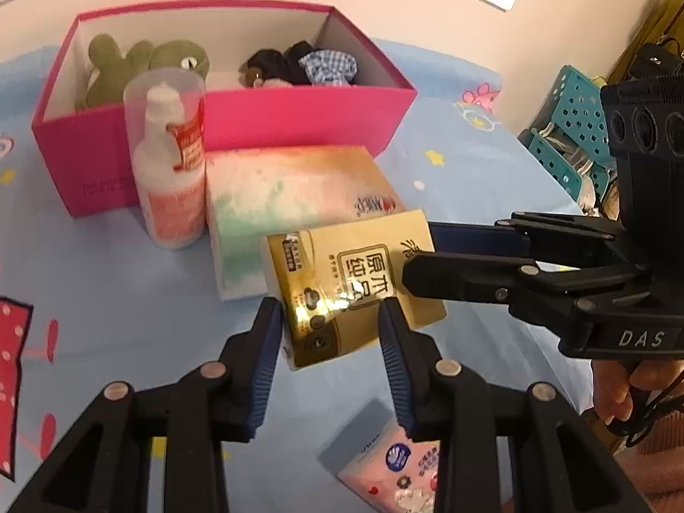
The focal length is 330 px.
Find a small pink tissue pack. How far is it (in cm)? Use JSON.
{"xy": [392, 467], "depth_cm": 13.5}
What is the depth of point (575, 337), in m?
0.075
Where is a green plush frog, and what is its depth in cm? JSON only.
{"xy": [172, 60], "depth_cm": 24.1}
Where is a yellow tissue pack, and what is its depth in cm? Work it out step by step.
Pixel: (344, 295)
Opposite edges: (346, 222), (368, 344)
Size in pixels = sqrt((368 - 346)**2 + (344 - 222)**2) = 124 px
Real size ~ 4.8 cm
Distance = focal length * real size / size in pixels = 330 * 4.8 / 124 = 12.8 cm
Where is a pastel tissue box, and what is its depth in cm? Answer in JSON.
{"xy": [290, 188], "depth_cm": 19.3}
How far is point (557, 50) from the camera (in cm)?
55.8
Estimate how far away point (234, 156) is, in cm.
20.2
